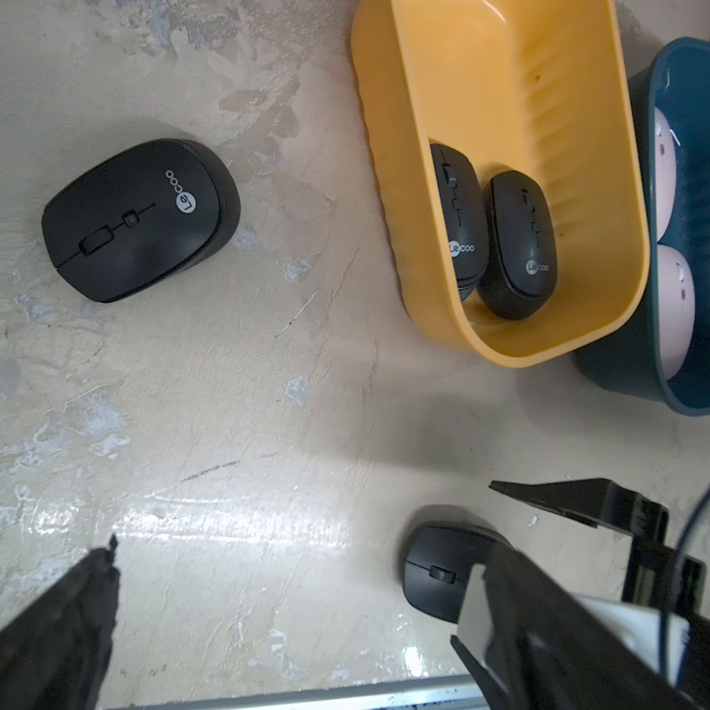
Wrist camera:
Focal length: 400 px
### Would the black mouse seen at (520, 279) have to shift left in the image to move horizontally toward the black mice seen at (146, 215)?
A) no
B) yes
B) yes

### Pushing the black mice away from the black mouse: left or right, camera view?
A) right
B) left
B) left

